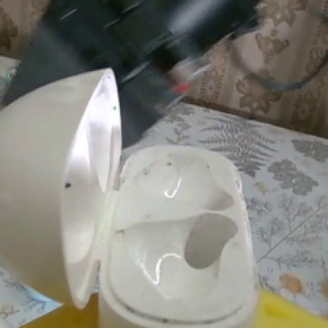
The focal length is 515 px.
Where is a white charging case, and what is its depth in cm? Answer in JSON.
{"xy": [175, 280], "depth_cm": 6.8}
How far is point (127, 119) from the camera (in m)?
0.201
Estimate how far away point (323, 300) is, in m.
0.418
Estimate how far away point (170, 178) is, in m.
0.084
